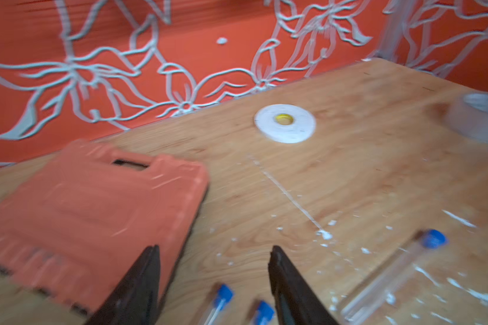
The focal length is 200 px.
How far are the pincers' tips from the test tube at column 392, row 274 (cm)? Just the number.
24.7
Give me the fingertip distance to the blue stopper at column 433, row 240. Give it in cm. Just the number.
29.6
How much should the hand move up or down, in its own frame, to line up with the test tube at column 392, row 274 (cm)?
down: 13.2
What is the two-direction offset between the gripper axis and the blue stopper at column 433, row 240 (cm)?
right: 25.6, down: 11.2
